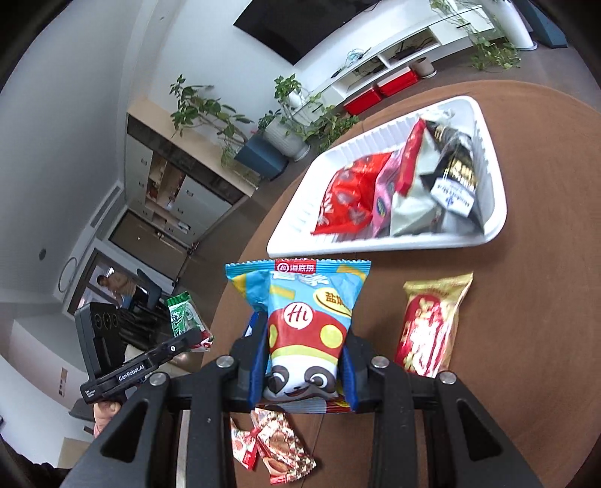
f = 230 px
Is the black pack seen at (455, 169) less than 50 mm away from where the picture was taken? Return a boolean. false
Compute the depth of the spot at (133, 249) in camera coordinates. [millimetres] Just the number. 4055
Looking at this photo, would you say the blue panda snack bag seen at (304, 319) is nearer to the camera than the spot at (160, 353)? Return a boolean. true
